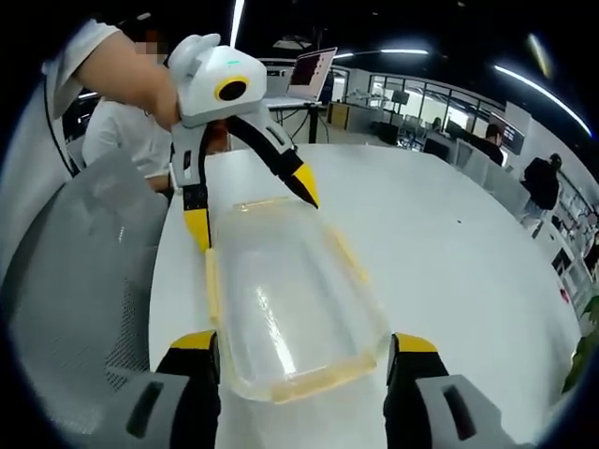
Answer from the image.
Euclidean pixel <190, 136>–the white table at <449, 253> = 0.402 m.
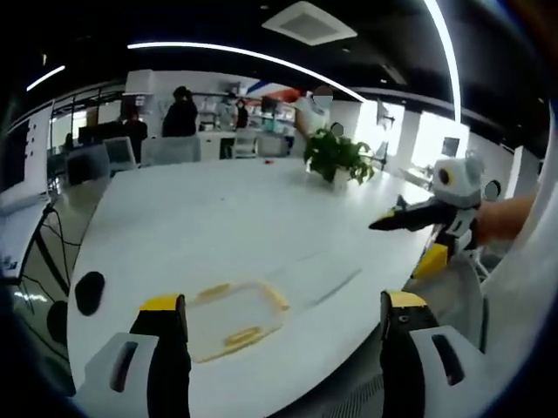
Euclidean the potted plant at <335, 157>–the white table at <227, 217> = 0.559 m.
